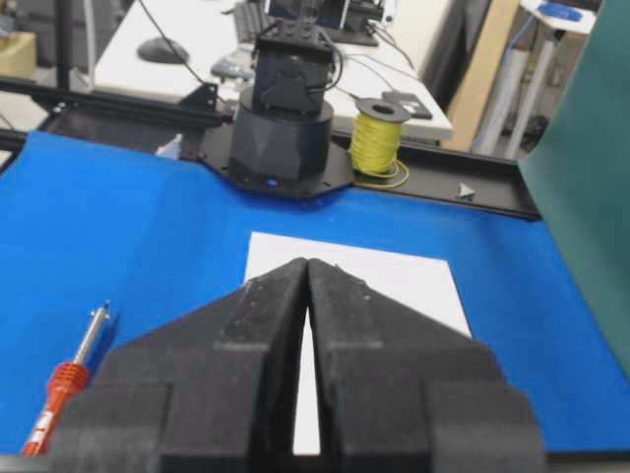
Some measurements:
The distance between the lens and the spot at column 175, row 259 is 0.63 m.
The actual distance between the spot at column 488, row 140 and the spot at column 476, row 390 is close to 2.47 m.
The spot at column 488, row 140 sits 2.42 m from the camera.
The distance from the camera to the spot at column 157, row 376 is 0.08 m.
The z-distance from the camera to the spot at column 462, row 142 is 2.38 m.
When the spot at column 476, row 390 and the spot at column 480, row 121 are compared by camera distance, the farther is the spot at column 480, row 121.
